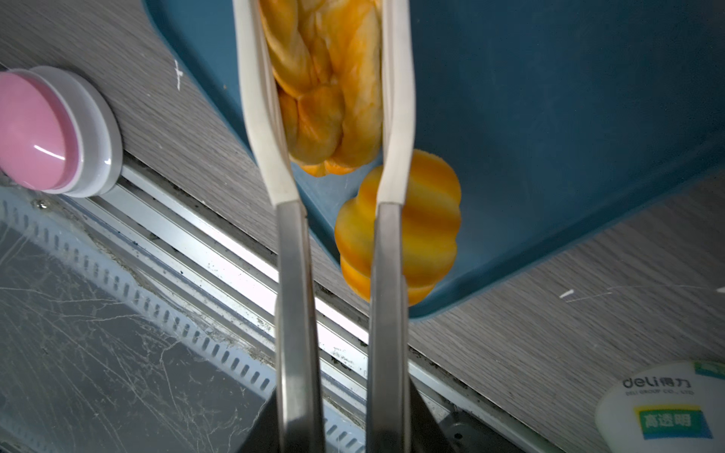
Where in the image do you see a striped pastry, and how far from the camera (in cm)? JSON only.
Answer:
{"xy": [424, 227], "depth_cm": 12.0}

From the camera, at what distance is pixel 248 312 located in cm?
21.9

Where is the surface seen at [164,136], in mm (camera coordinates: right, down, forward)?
(-132, -64, 185)

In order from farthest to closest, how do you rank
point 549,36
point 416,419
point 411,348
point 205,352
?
1. point 205,352
2. point 411,348
3. point 549,36
4. point 416,419

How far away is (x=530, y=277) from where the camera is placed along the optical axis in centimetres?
16.3

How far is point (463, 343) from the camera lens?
0.187 meters

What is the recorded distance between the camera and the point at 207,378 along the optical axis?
25.1 cm

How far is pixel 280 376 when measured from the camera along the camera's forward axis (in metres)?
0.061

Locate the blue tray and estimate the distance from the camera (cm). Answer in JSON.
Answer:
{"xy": [549, 117], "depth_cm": 13.0}

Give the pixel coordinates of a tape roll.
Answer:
(667, 412)

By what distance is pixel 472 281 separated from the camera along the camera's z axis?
0.539ft

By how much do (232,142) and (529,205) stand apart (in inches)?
7.54

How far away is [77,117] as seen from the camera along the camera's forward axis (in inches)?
6.70

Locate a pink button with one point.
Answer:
(39, 129)

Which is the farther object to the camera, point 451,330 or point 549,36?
point 451,330

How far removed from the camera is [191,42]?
0.156 meters

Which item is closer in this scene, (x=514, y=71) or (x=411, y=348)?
(x=514, y=71)

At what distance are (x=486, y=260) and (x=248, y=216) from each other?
0.168 metres

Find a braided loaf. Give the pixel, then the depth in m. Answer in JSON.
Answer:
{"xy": [329, 78], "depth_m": 0.104}

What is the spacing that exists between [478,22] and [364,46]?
0.070 m

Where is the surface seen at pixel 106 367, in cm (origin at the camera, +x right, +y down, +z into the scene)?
(-26.5, 14.3, 28.0)

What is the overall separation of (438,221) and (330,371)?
0.534 feet
